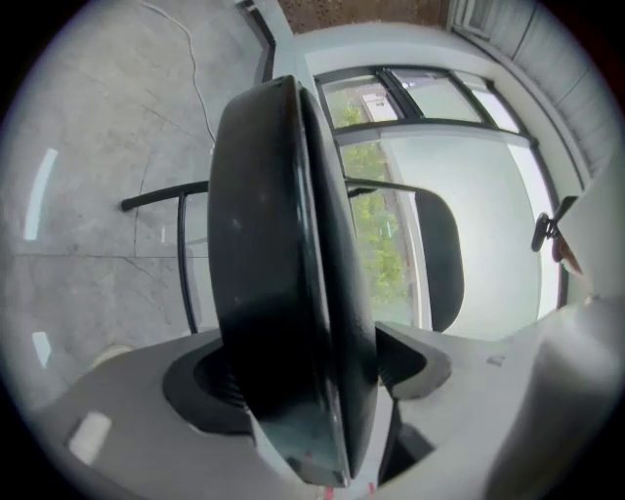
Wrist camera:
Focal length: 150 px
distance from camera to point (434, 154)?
About 67.5cm from the camera.
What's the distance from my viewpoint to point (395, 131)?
Approximately 73.5cm.
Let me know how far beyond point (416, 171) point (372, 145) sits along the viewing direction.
It's 12.9cm deeper.
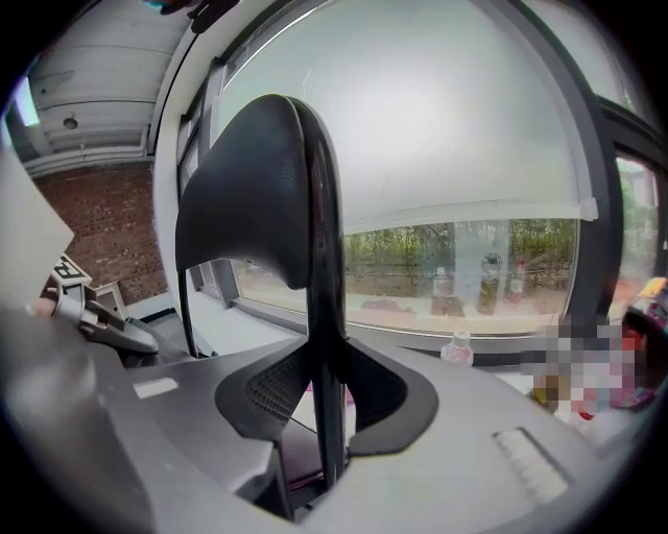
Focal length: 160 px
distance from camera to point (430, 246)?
About 39.2cm from the camera.
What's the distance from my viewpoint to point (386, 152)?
Approximately 36.0cm.
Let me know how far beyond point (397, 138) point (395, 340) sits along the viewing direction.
It's 7.8cm deeper.
